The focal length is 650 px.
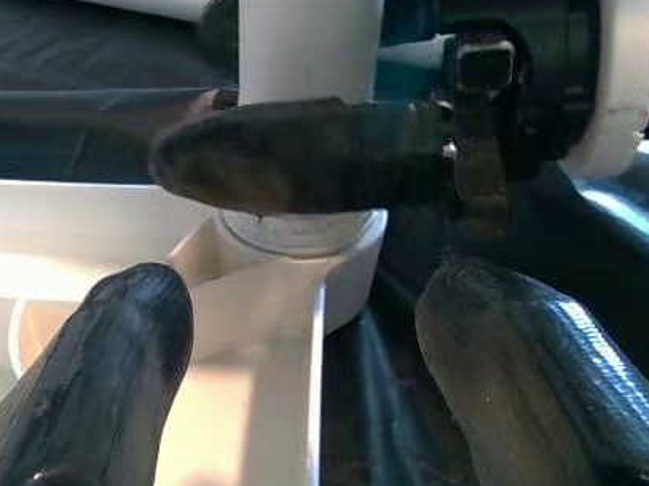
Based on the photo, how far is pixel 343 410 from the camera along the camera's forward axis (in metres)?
0.200

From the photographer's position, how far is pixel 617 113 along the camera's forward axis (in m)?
0.144

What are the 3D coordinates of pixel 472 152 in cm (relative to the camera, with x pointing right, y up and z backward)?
(3.2, 2.0, -14.3)

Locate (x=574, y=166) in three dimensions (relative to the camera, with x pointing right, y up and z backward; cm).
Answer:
(5.9, 1.8, -15.9)

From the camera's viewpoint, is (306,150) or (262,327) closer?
(306,150)

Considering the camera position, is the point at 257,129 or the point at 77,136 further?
the point at 77,136

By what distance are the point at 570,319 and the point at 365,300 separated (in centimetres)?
15.7

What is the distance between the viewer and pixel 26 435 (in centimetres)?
5.8

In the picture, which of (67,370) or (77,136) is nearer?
(67,370)

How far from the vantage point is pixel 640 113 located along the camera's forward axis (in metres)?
0.143

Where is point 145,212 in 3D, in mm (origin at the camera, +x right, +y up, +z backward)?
(-65, 11, -228)

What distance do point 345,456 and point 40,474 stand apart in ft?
0.467

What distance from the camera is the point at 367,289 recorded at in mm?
226

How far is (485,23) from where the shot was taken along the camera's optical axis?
146 millimetres

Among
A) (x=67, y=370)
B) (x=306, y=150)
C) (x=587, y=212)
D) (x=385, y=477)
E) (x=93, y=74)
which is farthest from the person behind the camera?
(x=93, y=74)

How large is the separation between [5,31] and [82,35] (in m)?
0.055

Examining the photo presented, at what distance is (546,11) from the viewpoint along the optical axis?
0.142m

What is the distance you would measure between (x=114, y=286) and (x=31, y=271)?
170 millimetres

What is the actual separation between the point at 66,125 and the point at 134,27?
15.0cm

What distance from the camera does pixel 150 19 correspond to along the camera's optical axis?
0.418 metres

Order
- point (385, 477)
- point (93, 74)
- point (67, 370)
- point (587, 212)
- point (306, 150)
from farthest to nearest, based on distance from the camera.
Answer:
1. point (93, 74)
2. point (587, 212)
3. point (385, 477)
4. point (306, 150)
5. point (67, 370)

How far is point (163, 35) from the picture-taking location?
1.312 ft

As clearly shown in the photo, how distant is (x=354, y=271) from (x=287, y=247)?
0.025 meters
